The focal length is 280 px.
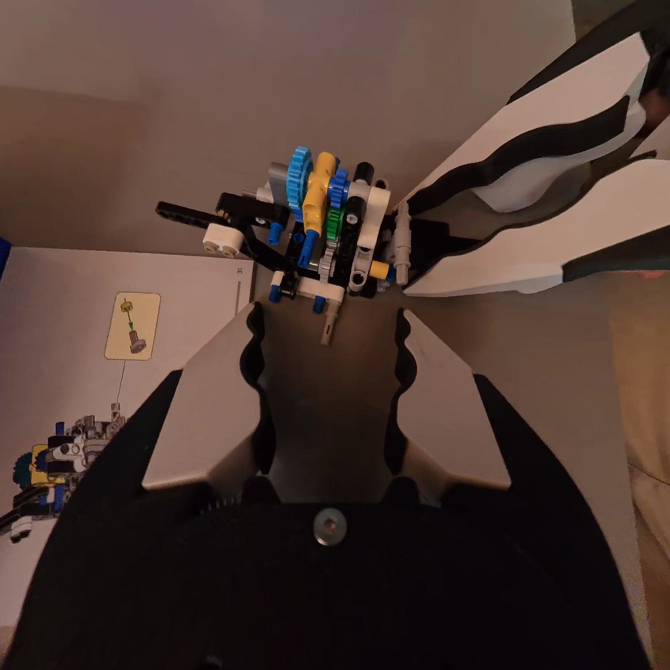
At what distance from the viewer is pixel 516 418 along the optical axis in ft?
0.25

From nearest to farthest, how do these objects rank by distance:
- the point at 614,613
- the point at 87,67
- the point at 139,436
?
the point at 614,613 < the point at 139,436 < the point at 87,67

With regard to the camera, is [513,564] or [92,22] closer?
[513,564]

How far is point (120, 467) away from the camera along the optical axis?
0.06 meters

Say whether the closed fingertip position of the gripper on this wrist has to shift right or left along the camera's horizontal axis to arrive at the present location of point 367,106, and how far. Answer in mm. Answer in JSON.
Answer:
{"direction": "right", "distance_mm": 22}

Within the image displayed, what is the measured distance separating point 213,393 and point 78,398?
10.4 centimetres

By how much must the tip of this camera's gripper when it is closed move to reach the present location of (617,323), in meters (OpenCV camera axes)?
(0.165, 0.008, 0.011)

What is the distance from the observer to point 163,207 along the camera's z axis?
119 mm

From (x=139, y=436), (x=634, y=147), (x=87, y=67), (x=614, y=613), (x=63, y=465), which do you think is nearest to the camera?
(x=614, y=613)

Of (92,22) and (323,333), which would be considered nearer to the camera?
(323,333)

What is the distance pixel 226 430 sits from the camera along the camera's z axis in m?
0.07

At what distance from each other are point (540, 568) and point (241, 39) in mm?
297

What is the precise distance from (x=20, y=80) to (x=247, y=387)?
10.21 inches

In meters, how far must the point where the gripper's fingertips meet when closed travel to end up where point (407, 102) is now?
0.15

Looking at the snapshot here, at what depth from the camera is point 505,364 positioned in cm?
15.3

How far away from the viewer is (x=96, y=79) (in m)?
0.18

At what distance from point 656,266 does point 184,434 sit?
14.8cm

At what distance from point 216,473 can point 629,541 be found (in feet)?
0.65

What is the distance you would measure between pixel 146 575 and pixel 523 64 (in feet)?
1.06

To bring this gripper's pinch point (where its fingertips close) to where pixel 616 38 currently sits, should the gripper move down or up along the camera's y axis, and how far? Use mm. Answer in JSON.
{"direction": "up", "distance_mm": 93}

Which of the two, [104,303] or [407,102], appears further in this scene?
[407,102]

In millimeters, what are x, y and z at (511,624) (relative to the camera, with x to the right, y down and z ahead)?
(25, 41, 40)

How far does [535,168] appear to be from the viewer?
13.4 centimetres

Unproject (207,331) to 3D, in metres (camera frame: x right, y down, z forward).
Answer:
(-0.066, -0.002, 0.146)

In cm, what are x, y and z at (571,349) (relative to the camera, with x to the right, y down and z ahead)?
(13.2, 0.8, 15.7)

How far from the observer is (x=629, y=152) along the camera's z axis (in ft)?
0.52

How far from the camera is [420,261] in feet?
0.51
